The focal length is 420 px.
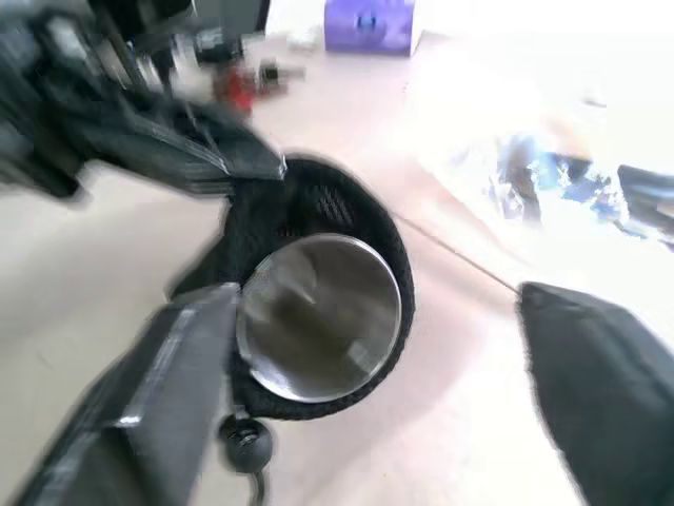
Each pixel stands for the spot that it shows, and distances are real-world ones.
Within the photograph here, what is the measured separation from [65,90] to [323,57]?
0.453 meters

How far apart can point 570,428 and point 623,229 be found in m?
0.205

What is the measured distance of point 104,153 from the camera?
0.414 feet

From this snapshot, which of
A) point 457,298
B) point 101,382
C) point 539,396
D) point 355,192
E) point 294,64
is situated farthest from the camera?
point 294,64

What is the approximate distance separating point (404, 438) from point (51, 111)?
0.168 meters

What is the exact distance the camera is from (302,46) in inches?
22.27

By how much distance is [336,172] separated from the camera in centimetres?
14.4

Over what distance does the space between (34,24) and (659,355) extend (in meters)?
0.173

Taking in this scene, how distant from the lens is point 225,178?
12.4 centimetres

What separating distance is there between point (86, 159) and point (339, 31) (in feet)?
1.521

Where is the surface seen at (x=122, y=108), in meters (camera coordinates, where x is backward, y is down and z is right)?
(-0.124, -0.044, -0.063)

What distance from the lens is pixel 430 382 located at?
0.594ft

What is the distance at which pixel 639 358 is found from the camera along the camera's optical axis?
0.062m

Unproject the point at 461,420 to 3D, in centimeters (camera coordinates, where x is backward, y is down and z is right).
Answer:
(-16.8, 6.8, 5.3)

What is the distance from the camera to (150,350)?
0.065 m

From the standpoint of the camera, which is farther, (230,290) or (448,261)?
(448,261)

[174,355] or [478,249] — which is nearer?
[174,355]

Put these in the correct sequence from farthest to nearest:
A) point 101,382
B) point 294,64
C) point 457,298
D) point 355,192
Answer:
point 294,64
point 457,298
point 355,192
point 101,382

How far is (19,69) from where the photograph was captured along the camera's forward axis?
0.120 meters

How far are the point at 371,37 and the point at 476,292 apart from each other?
409 mm

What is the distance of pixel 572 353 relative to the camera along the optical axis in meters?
0.074

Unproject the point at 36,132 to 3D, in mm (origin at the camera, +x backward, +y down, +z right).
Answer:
(-124, -37, -89)

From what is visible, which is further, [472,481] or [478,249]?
[478,249]
